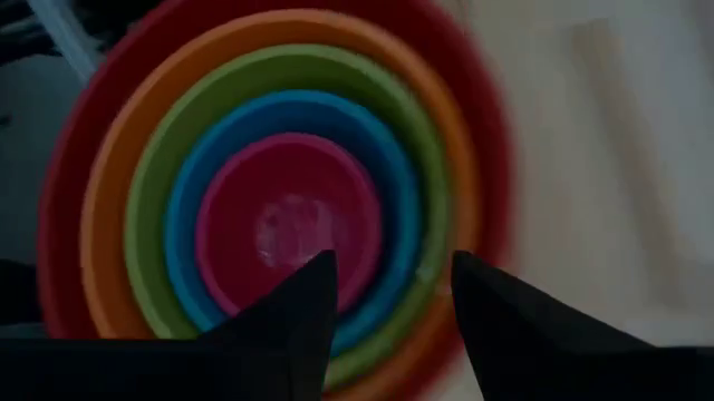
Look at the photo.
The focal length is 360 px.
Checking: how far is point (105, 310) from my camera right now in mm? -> around 193 millimetres
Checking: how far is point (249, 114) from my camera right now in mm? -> around 220 millimetres
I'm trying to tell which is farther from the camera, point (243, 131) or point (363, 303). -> point (243, 131)
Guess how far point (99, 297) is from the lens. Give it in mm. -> around 195 millimetres
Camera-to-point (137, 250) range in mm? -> around 206 millimetres
